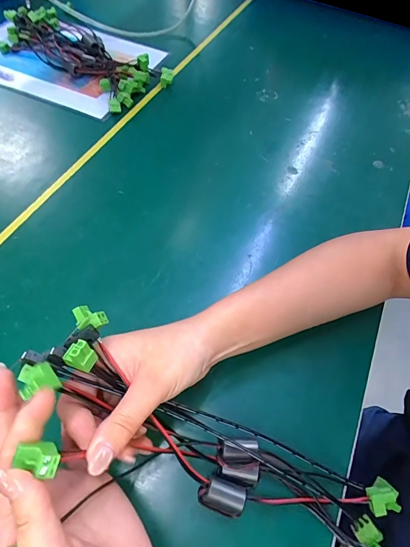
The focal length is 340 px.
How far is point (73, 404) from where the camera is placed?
202 millimetres

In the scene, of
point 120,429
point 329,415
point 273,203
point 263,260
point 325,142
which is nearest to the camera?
point 120,429

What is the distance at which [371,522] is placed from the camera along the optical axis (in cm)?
25.4

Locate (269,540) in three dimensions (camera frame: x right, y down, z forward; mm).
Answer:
(46, 193, 249)

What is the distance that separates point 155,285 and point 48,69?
42.4 cm

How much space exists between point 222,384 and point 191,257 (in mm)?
135

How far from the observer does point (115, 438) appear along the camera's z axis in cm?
18.6

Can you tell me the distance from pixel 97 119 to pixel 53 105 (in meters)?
0.073

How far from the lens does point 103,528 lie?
18.7 centimetres

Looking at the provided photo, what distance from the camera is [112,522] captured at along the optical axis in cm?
19.2

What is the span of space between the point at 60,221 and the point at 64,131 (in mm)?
167

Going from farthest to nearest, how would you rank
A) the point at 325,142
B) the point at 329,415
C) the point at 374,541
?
the point at 325,142
the point at 329,415
the point at 374,541

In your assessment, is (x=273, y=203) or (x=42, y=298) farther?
(x=273, y=203)

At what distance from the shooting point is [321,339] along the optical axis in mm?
313

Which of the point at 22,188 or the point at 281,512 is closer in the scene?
the point at 281,512

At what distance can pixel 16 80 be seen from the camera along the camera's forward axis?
0.504m

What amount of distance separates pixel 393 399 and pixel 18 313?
1.225 m

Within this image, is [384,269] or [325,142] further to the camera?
[325,142]

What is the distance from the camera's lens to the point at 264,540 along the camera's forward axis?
24.8 centimetres

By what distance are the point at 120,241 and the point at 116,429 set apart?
224mm

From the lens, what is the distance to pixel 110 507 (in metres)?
0.199

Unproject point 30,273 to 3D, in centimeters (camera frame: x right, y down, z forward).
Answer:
(-17.8, 0.0, 34.6)

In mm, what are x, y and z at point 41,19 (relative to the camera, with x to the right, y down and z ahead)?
(-274, -428, 563)
